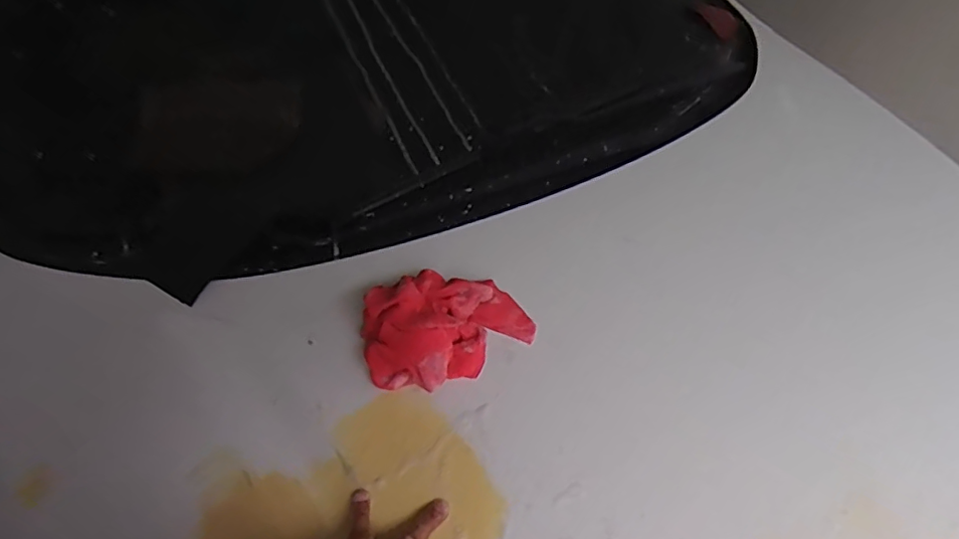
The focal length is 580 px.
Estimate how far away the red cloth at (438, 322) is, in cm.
60.5
